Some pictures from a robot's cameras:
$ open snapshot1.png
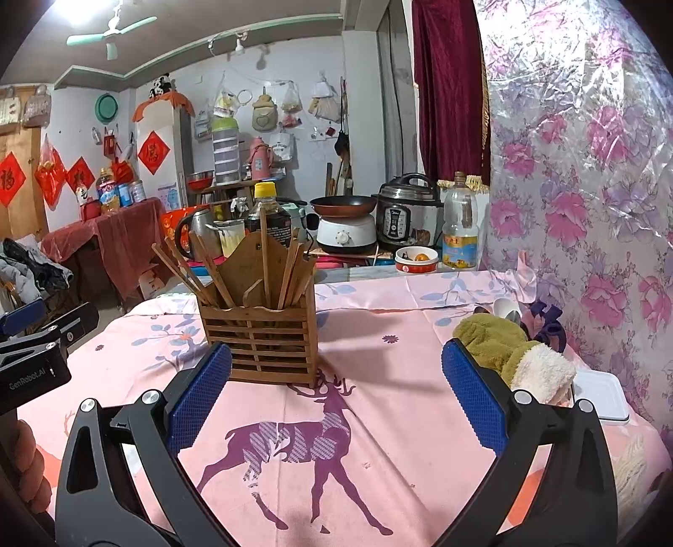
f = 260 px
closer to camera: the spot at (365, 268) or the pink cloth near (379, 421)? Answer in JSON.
{"result": "pink cloth near (379, 421)"}

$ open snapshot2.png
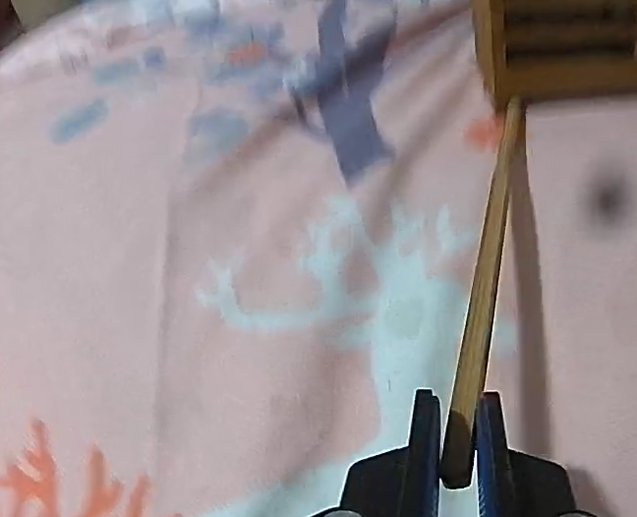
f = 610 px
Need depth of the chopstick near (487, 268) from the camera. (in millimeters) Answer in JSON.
{"result_mm": 176}

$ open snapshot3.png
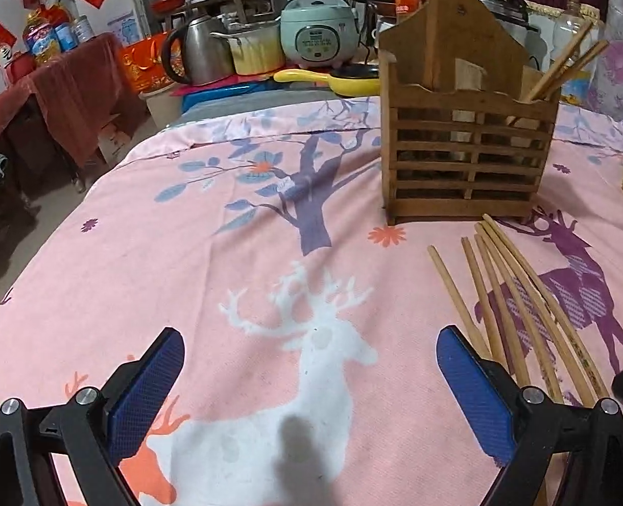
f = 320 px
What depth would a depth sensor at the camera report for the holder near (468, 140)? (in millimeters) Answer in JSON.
{"result_mm": 207}

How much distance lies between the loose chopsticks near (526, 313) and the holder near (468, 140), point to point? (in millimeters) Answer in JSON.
{"result_mm": 134}

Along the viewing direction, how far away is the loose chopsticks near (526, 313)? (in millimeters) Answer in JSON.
{"result_mm": 172}

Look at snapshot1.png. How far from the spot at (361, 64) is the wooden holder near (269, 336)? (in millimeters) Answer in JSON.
{"result_mm": 2394}

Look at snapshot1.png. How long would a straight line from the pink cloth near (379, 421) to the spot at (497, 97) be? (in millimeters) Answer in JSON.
{"result_mm": 720}

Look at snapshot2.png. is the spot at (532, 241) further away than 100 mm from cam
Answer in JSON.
{"result": true}

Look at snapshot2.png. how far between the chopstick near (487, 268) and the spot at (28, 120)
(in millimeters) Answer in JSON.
{"result_mm": 329}

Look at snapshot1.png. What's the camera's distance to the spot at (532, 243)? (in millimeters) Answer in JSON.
{"result_mm": 475}

